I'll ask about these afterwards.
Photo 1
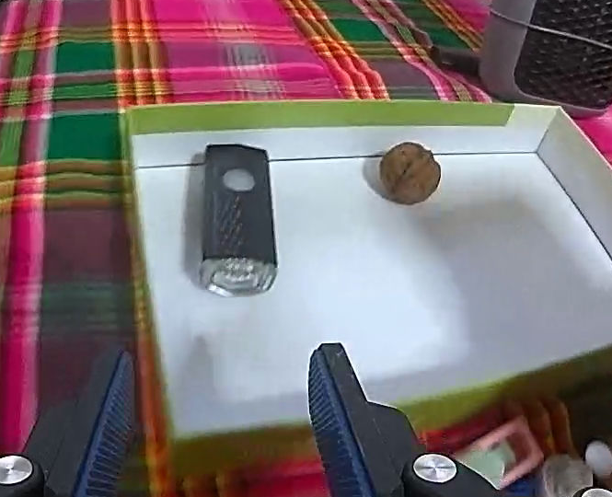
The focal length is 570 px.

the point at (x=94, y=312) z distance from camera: 197 millimeters
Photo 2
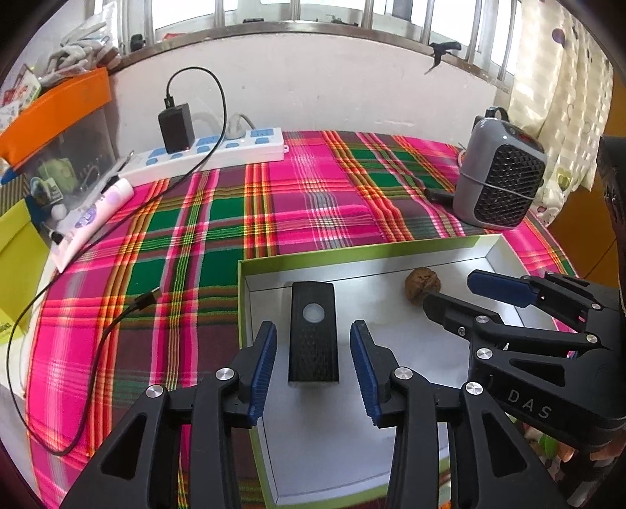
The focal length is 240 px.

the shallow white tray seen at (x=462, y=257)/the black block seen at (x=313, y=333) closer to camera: the black block
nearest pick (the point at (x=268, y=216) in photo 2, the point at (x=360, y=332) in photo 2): the point at (x=360, y=332) in photo 2
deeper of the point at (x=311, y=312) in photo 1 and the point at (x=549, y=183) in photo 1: the point at (x=549, y=183) in photo 1
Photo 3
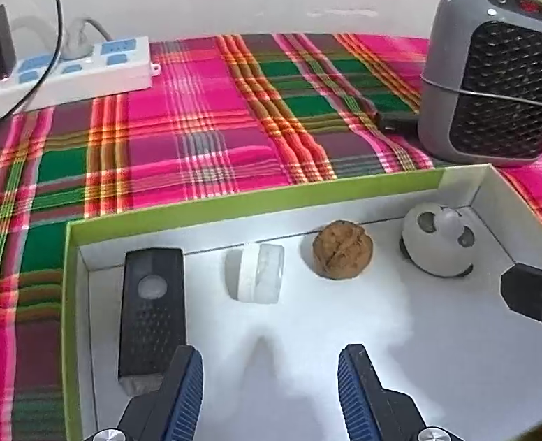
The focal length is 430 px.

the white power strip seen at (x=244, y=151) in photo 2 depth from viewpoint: 284 millimeters
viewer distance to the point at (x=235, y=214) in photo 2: 228 millimeters
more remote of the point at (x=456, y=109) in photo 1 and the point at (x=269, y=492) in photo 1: the point at (x=456, y=109) in photo 1
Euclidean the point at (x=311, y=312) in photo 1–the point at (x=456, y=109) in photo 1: 138 millimeters
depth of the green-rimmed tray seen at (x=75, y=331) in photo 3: 156 millimeters
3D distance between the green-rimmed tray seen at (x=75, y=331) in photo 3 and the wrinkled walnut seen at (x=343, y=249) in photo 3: 124 millimeters
